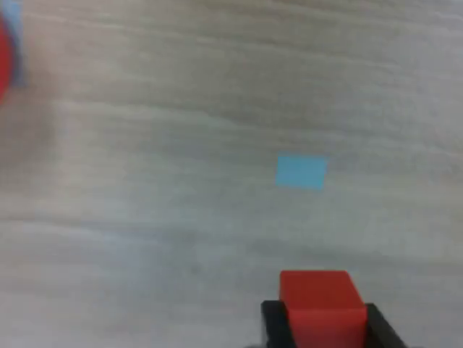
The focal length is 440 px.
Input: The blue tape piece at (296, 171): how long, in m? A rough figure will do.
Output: approximately 0.03 meters
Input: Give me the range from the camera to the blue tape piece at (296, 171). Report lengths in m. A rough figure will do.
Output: approximately 0.25 meters
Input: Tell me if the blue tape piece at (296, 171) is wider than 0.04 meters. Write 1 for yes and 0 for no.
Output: 0
